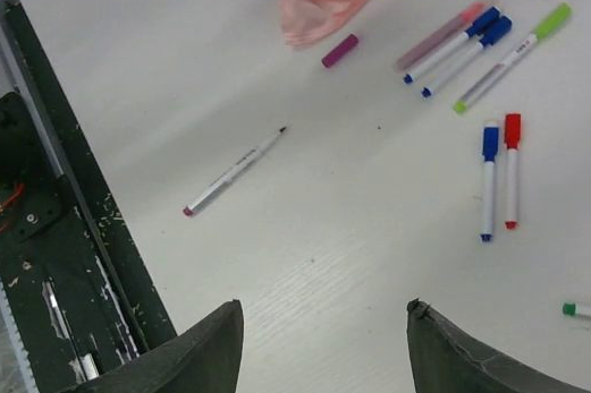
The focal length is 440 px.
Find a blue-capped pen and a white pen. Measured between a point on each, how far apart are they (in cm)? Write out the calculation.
Blue-capped pen: pixel (490, 17), depth ~ 41.8 cm
White pen: pixel (230, 176), depth ~ 45.4 cm
Gap in the image plane ~ 29.3 cm
Depth gap = 45.4 - 41.8 = 3.6 cm
Distance = sqrt(gap in the image plane**2 + depth gap**2) = sqrt(29.3**2 + 3.6**2) = 29.5 cm
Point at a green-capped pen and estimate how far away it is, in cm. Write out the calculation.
Position in the image: (558, 17)
Opposite edges: (457, 111), (569, 6)
Span in pixels = sqrt((569 - 457)**2 + (111 - 6)**2) = 154 px
Physical span ~ 14.1 cm
Distance from the camera = focal length * physical span / span in pixels = 440 * 14.1 / 154 = 40.3 cm
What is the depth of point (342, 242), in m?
0.41
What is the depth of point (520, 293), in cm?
36.7
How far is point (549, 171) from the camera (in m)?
0.38
